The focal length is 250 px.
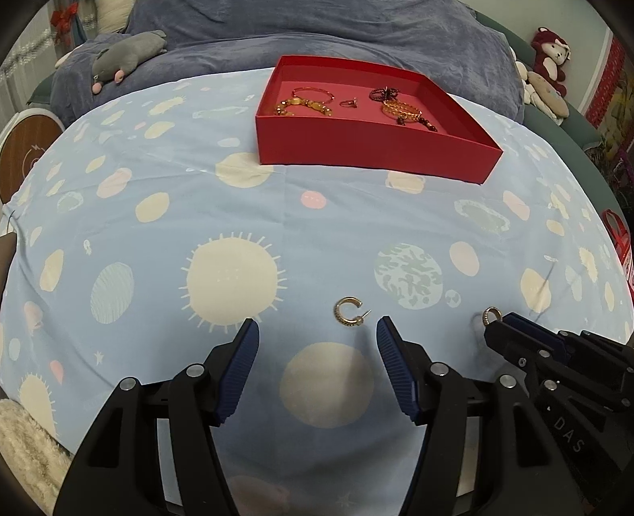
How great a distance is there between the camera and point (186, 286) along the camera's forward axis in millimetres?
142

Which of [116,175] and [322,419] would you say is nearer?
[322,419]

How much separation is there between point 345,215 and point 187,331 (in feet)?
0.44

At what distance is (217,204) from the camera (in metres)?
0.18

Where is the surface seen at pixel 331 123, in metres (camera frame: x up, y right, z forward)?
(0.104, 0.011, 0.172)

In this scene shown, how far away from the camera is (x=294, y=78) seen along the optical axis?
32.0 centimetres

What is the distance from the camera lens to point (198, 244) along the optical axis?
159 mm

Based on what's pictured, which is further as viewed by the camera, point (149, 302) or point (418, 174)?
point (418, 174)

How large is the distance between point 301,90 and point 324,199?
0.24 m

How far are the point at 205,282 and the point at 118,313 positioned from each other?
7.2cm

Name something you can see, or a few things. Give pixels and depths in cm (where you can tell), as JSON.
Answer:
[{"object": "grey plush toy", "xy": [127, 55]}, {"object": "red tray", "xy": [372, 146], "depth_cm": 19.1}]

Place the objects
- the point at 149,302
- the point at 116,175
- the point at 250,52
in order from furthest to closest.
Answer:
the point at 250,52, the point at 116,175, the point at 149,302

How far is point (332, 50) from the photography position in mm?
655

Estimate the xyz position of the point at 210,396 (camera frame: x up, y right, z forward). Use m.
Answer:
(-0.046, -0.035, 0.067)

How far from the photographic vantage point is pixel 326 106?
266mm

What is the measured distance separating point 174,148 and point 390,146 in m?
0.22

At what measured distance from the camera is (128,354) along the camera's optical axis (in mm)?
113

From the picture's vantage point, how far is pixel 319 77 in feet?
1.05
